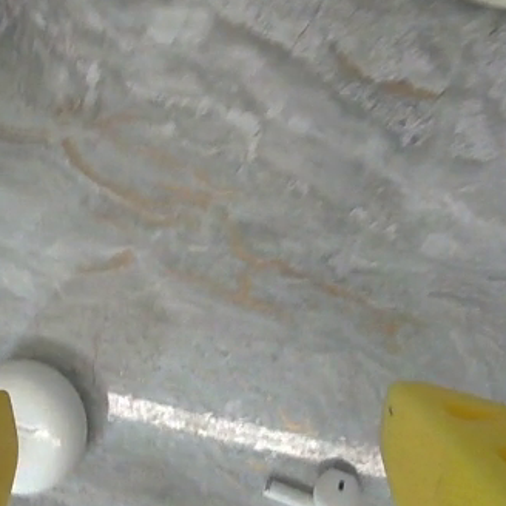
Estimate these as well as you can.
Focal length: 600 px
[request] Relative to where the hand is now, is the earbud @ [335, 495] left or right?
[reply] Right.
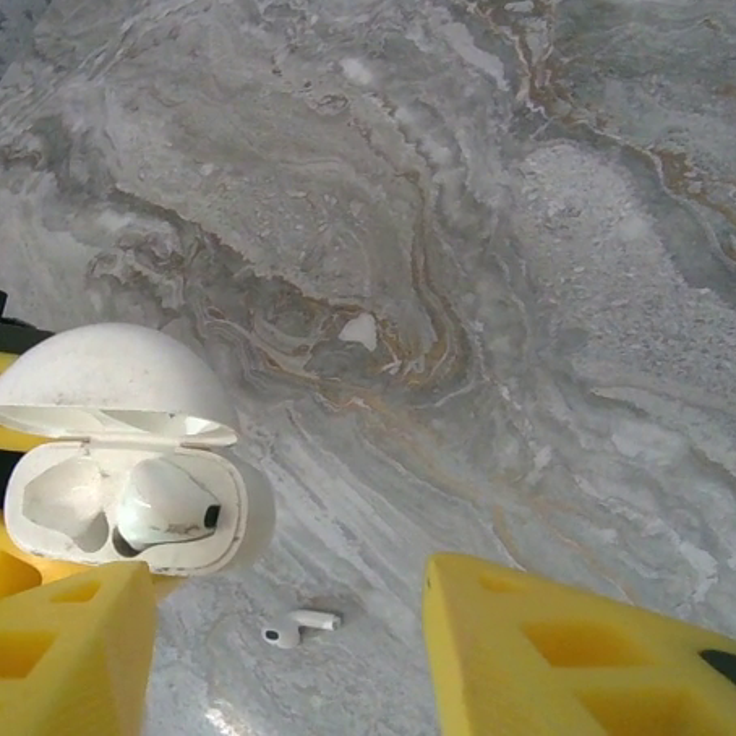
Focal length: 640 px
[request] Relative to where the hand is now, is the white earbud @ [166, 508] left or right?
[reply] Left.
